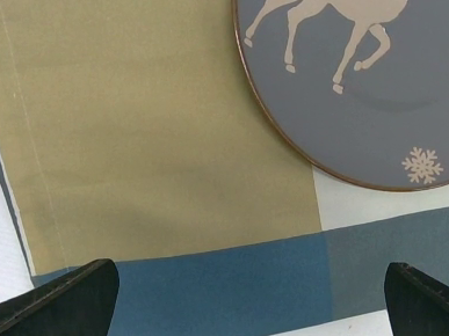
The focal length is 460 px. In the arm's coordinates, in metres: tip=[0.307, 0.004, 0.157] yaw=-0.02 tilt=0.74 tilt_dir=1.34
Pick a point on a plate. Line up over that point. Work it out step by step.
Plate: at (412, 49)
Spot straight below the gripper: (217, 210)
Error right in the picture ≈ 0.120 m
Error up in the picture ≈ 0.099 m
Picture right, in the arm's axes = (cos(yaw), sin(yaw)) = (cos(-0.02), sin(-0.02)) = (1.000, -0.020)
Picture up, in the arm's axes = (-sin(yaw), cos(yaw)) = (0.020, 1.000)
Move = error right * picture right + error up * picture up = 0.120 * (1.000, -0.020) + 0.099 * (0.020, 1.000) = (0.122, 0.097) m
New position = tip + move = (0.307, 0.004) + (0.122, 0.097) = (0.429, 0.101) m
Length of the move = sqrt(0.122^2 + 0.097^2) = 0.156 m
Lined up already (within 0.02 m)? 0.156 >= 0.02, so no
